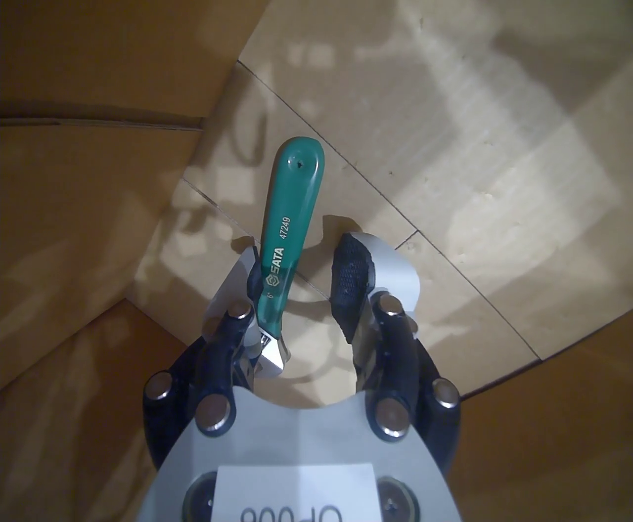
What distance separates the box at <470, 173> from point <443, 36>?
141 mm
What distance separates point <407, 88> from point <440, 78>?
33 mm
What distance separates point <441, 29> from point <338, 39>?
103 mm
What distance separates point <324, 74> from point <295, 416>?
303 mm
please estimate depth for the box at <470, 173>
254 mm
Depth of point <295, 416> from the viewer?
77 mm
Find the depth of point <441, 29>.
214 mm
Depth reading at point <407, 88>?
240 mm
